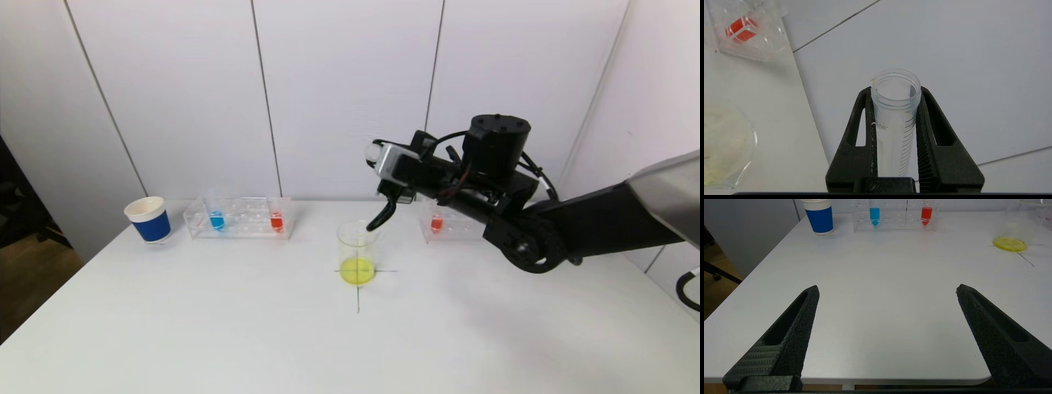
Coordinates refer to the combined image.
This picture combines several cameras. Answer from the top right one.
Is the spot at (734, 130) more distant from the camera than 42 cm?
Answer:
no
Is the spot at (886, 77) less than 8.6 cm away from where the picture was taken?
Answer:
no
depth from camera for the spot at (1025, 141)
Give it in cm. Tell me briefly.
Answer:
The camera is 30.8 cm from the spot at (1025, 141).
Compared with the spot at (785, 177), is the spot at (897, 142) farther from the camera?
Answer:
no
